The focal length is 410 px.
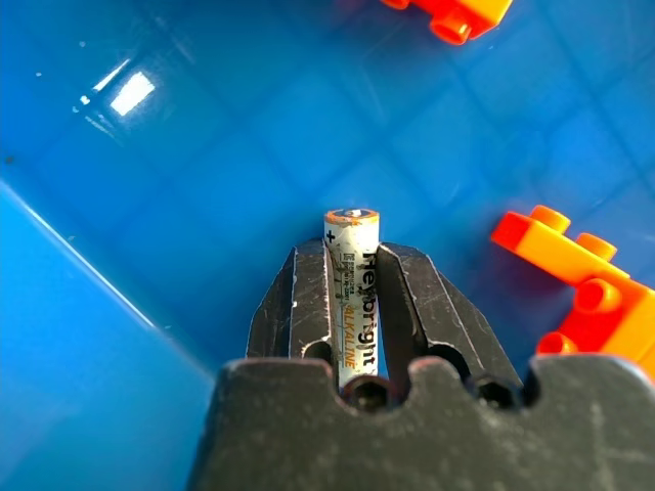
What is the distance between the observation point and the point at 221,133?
0.331ft

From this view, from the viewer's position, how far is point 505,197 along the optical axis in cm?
11.4

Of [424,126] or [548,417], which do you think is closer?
[548,417]

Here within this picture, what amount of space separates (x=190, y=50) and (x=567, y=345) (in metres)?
0.120

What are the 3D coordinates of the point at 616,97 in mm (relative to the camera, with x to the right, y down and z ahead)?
(82, -41, 112)

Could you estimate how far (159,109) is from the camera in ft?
0.325

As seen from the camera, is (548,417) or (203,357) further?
(203,357)

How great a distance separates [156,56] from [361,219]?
6.3cm

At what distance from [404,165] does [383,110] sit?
1.5cm

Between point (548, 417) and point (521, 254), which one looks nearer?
point (548, 417)

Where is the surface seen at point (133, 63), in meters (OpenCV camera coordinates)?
(-0.046, -0.043, 0.096)

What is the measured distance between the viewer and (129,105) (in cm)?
9.8

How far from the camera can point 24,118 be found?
9.7 cm

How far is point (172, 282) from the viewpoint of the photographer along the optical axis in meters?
0.108

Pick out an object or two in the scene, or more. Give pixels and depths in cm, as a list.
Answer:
- white printed label (352,282): 10.7 cm

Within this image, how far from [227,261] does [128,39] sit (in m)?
0.059

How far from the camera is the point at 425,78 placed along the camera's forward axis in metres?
0.105

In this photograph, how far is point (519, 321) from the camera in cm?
12.3
